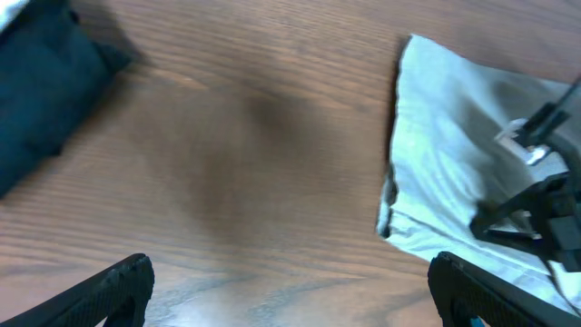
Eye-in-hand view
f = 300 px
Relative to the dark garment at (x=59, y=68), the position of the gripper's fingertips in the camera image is lower.
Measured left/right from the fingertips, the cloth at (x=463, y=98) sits 21.8 cm right.
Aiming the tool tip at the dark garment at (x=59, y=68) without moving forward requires 16.3 cm left and 4.2 cm up.
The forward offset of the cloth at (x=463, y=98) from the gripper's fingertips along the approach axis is 30.3 cm.
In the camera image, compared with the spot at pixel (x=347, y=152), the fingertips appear lower.
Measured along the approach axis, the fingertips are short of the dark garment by 14.1 cm.
